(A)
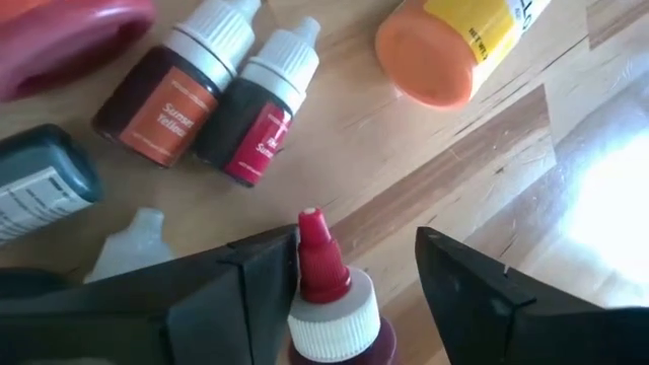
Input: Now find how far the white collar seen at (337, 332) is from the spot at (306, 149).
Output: approximately 4.8 centimetres
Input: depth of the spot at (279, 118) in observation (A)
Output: approximately 8.2 centimetres
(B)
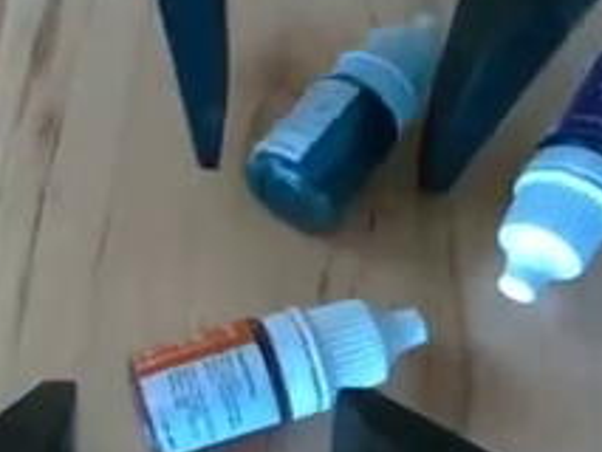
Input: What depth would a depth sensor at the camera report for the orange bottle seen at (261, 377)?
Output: approximately 14.4 centimetres
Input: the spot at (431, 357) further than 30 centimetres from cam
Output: no
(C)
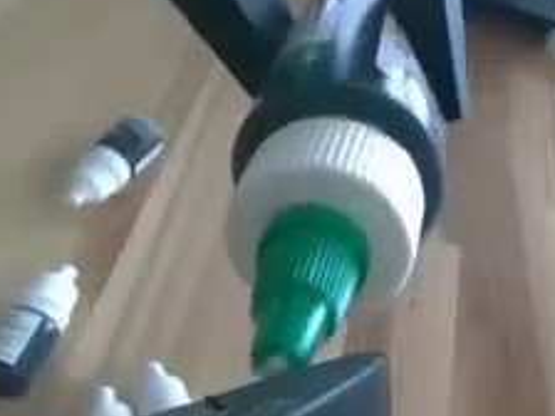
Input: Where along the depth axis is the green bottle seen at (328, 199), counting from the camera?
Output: approximately 11.0 centimetres
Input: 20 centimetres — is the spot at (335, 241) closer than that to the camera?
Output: yes
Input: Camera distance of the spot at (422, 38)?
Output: approximately 15.3 centimetres
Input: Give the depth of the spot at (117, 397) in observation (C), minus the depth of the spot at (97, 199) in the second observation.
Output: 9.7 centimetres
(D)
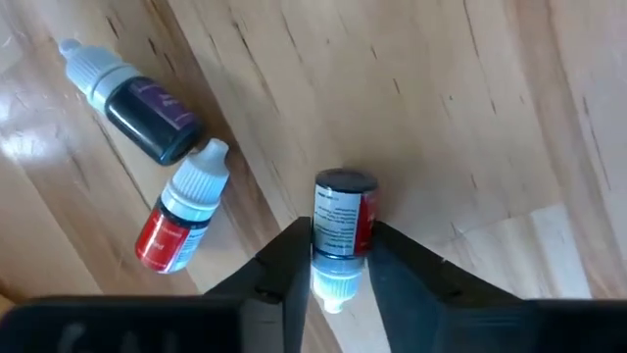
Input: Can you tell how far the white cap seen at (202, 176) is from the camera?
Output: approximately 9.3 centimetres
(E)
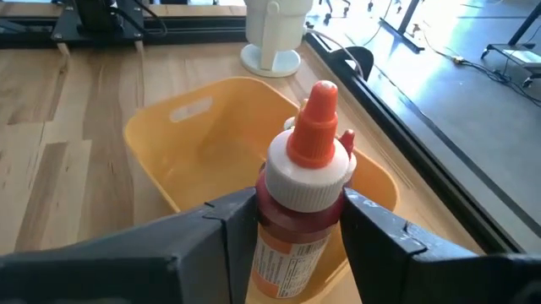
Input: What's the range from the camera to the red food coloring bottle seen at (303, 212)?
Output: approximately 9.2 centimetres
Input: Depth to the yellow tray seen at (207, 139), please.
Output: approximately 29.6 centimetres
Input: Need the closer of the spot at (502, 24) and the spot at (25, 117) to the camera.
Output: the spot at (25, 117)
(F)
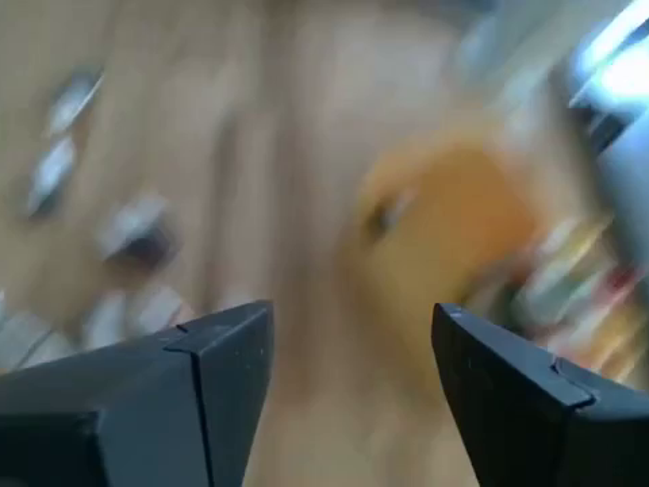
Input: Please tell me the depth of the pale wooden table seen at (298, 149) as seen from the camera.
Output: approximately 37.4 centimetres
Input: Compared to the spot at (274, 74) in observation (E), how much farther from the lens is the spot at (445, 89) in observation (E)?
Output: approximately 178.9 centimetres
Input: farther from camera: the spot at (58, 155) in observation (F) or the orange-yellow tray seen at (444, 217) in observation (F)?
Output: the orange-yellow tray seen at (444, 217) in observation (F)
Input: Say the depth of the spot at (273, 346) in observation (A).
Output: approximately 7.7 centimetres
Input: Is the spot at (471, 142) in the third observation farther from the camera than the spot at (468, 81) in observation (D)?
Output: yes
